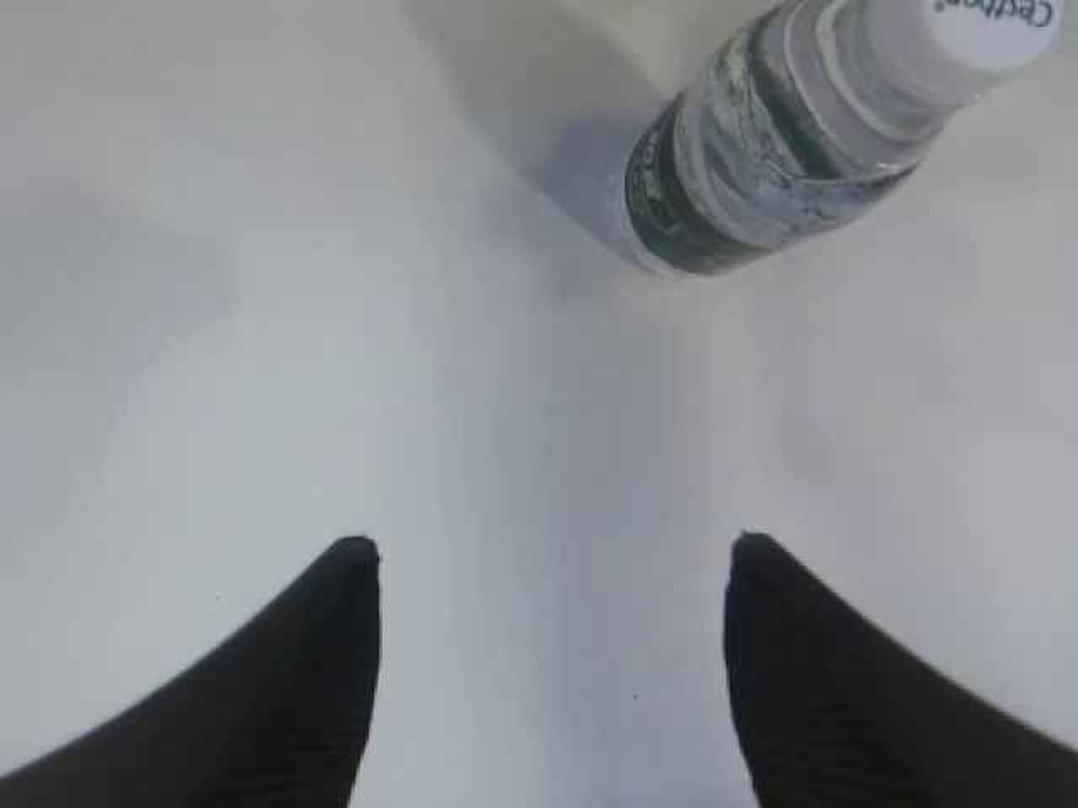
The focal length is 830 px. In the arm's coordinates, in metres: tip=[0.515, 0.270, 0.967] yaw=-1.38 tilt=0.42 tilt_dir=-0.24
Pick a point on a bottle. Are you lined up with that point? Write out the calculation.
Bottle: at (829, 100)
Spot straight below the gripper: (455, 470)
Error right in the picture ≈ 0.069 m
Error up in the picture ≈ 0.092 m
Picture right, in the arm's axes = (cos(yaw), sin(yaw)) = (cos(-1.38), sin(-1.38)) = (0.190, -0.982)
Picture up, in the arm's axes = (-sin(yaw), cos(yaw)) = (0.982, 0.190)
Move = error right × picture right + error up × picture up = 0.069 × (0.190, -0.982) + 0.092 × (0.982, 0.190) = (0.103, -0.050) m
New position = tip + move = (0.515, 0.270) + (0.103, -0.050) = (0.618, 0.220) m
Distance to move = √(0.103² + (-0.050)²) = 0.114 m
Lined up (within 0.02 m)? 0.114 ≥ 0.02, so no
